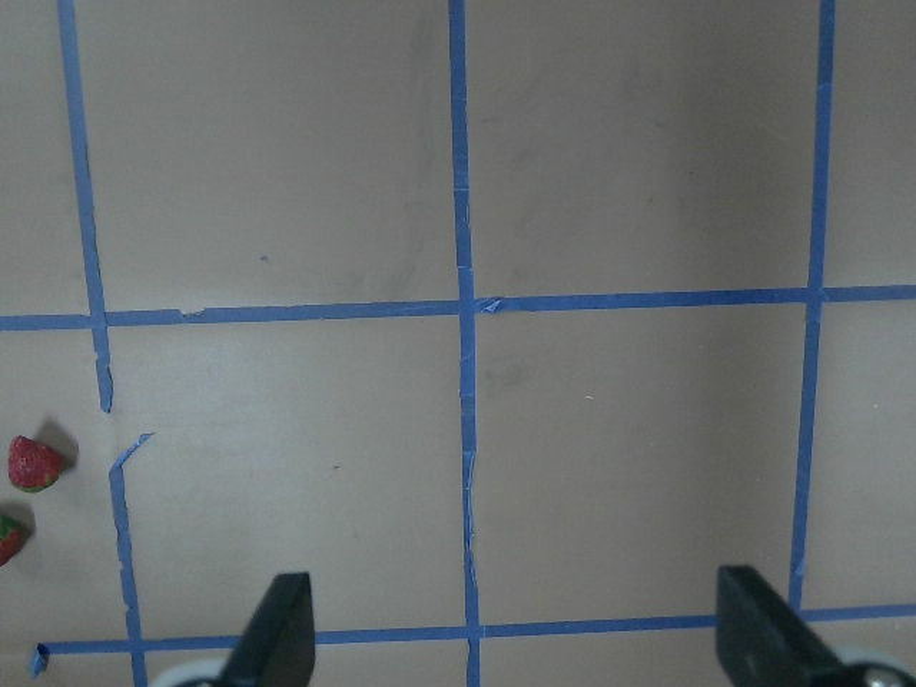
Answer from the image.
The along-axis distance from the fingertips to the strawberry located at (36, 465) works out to 258 millimeters.
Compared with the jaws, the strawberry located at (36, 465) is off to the left.
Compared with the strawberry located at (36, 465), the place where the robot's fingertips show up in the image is lower.
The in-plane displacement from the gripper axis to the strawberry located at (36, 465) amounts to 287 millimeters left and 47 millimeters down.
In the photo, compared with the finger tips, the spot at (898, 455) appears higher.
